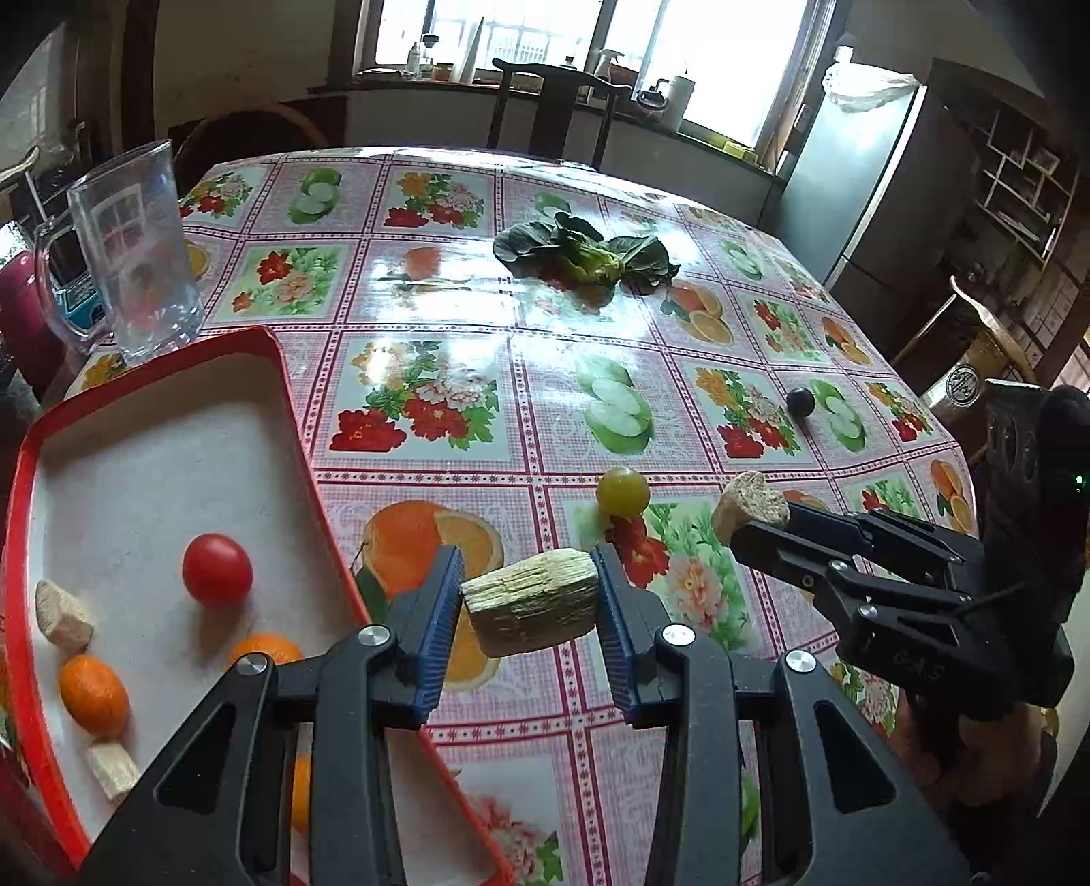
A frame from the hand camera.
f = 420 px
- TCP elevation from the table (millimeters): 59
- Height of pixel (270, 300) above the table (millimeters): 0
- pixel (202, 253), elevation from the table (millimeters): 23
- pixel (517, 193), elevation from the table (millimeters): 36
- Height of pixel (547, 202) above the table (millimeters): 32
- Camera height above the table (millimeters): 181
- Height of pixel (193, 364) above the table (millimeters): 20
